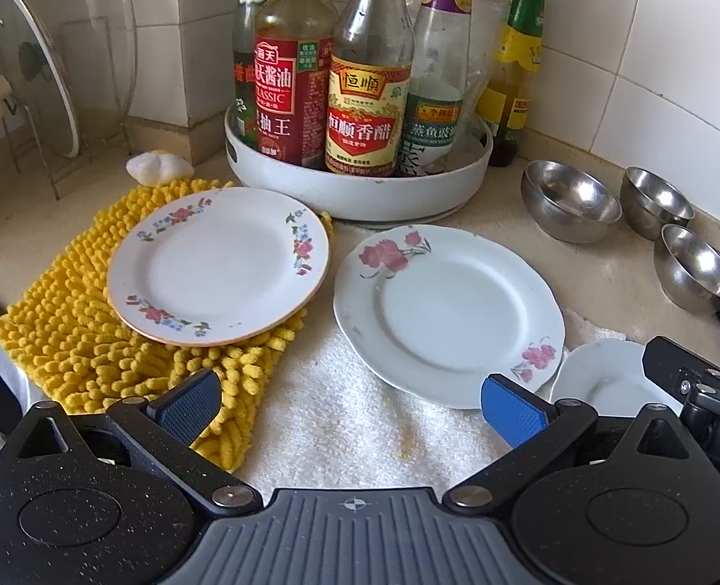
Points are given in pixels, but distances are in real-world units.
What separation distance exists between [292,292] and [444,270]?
0.419ft

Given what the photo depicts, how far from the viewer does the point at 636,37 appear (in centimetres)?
34.2

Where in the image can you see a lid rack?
[47, 80]

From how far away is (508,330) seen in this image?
28.4cm

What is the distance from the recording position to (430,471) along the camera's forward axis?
20.9 centimetres

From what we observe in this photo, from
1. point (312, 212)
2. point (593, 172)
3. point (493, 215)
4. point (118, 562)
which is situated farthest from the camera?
point (593, 172)

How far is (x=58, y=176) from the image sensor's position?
371 mm

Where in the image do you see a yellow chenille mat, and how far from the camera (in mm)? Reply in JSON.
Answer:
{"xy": [101, 351], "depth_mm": 226}

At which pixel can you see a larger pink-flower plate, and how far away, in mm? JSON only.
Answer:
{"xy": [448, 316], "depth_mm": 290}

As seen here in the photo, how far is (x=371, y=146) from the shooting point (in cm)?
30.5

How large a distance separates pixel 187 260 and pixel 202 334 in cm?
8.4

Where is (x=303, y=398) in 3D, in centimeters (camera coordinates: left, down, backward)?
(3.4, 6.4, -23.5)

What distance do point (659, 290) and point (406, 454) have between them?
34.4cm

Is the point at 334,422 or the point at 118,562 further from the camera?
the point at 334,422

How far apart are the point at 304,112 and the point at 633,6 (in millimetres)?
441

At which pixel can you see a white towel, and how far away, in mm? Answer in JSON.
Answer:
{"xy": [356, 432], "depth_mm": 223}

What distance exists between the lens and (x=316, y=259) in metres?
0.289

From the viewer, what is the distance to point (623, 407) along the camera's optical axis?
0.238 meters

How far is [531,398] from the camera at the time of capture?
108 mm

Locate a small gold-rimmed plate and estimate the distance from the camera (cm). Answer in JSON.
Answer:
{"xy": [218, 267], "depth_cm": 29.0}

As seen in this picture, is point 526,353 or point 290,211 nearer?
point 526,353

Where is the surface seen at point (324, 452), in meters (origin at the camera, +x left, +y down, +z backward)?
(0.019, 0.089, -0.212)
